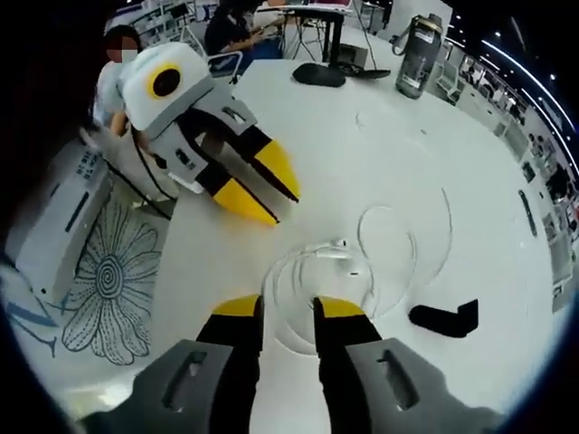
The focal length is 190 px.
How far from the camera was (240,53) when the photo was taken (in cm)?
98.4

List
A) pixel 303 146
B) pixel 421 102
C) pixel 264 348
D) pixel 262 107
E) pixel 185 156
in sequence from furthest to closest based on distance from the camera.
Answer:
pixel 421 102
pixel 262 107
pixel 303 146
pixel 185 156
pixel 264 348

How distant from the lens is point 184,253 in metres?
0.136

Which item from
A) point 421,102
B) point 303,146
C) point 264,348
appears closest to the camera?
point 264,348

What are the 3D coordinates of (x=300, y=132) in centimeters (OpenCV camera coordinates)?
(1.5, -9.7, 21.0)

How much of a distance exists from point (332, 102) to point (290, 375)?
0.333 meters

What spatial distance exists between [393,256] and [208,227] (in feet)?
0.517

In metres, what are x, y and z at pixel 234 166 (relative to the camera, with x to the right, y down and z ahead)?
(-0.053, -0.048, 0.180)

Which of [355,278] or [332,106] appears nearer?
[355,278]

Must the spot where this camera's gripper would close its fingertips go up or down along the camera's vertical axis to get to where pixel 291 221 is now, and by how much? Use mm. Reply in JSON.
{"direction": "up", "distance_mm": 50}

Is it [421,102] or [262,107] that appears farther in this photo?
[421,102]

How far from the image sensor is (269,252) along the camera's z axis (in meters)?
0.141

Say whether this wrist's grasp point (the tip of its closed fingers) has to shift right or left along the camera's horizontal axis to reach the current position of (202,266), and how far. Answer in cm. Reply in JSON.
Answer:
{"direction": "left", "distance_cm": 7.7}

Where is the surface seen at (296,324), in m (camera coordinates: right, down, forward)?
(0.006, 0.076, 0.117)

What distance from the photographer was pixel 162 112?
10.6 cm

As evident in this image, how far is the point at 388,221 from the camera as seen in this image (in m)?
0.158

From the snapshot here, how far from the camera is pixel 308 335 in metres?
0.113

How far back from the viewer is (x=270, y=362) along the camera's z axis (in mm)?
103

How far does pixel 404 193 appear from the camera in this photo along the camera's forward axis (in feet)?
0.576

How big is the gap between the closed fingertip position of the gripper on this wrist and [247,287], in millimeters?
40

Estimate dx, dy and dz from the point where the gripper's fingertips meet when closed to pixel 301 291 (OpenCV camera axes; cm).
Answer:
(-0.2, -0.1, 0.1)

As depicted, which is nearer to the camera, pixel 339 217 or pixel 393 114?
pixel 339 217

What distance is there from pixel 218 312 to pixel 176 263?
7.1 cm

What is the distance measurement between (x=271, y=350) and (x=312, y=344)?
1.12 inches

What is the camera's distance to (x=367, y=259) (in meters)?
0.141

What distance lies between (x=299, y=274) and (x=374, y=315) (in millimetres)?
67

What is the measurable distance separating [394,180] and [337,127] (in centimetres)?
9.9
